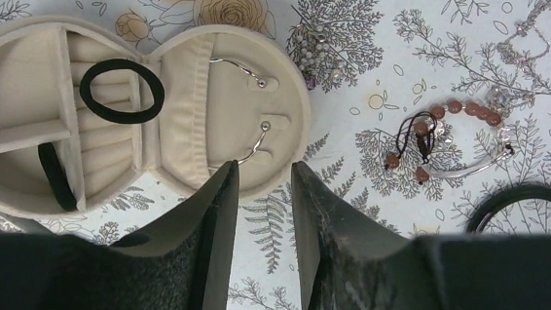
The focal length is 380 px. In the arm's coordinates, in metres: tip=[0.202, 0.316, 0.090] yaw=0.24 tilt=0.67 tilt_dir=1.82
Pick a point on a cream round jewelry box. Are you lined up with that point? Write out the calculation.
Cream round jewelry box: pixel (237, 101)
Where the gripper would land if lowered straight down: (267, 128)
Offset right in the image ≈ -0.017 m
Offset up in the image ≈ 0.015 m
Image right, in the arm's axes = (cos(yaw), sin(yaw)) = (cos(0.24), sin(0.24)) = (0.971, 0.238)
Image up, in the arm's axes = (-sin(yaw), cos(yaw)) = (-0.238, 0.971)
Move = offset right × image right + offset up × image up = -0.017 × (0.971, 0.238) + 0.015 × (-0.238, 0.971) = (-0.020, 0.011) m
New position = tip + move = (0.202, 0.316) + (-0.020, 0.011) = (0.182, 0.327) m
Distance to move = √((-0.020)² + 0.011²) = 0.023 m
Lined up (within 0.02 m)? 0.023 ≥ 0.02, so no
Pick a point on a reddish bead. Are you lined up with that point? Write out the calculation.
Reddish bead: pixel (455, 105)
Where the gripper would land if lowered straight down: (267, 128)
Offset right in the image ≈ 0.111 m
Offset up in the image ≈ 0.011 m
Image right, in the arm's axes = (cos(yaw), sin(yaw)) = (cos(0.24), sin(0.24)) = (0.971, 0.238)
Image up, in the arm's axes = (-sin(yaw), cos(yaw)) = (-0.238, 0.971)
Move = offset right × image right + offset up × image up = 0.111 × (0.971, 0.238) + 0.011 × (-0.238, 0.971) = (0.105, 0.037) m
New position = tip + move = (0.202, 0.316) + (0.105, 0.037) = (0.307, 0.353) m
Distance to move = √(0.105² + 0.037²) = 0.111 m
Lined up (within 0.02 m)? 0.111 ≥ 0.02, so no
